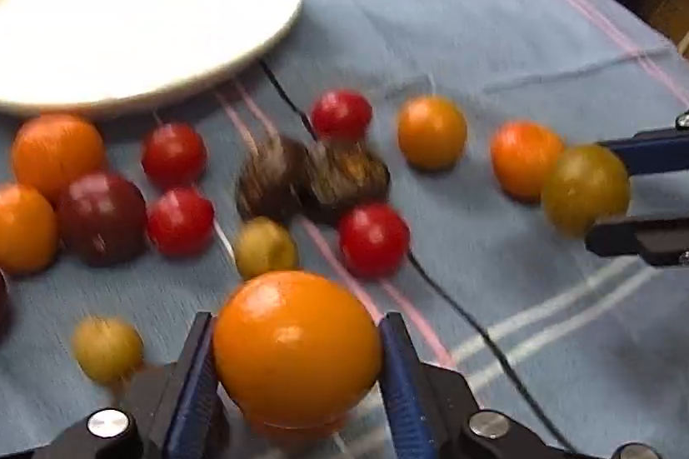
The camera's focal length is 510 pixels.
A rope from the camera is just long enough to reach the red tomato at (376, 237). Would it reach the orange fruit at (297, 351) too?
yes

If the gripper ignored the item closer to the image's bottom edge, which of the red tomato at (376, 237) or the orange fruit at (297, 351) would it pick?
the red tomato

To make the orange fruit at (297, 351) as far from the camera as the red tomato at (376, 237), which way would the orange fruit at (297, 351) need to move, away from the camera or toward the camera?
away from the camera

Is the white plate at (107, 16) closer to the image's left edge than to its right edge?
yes

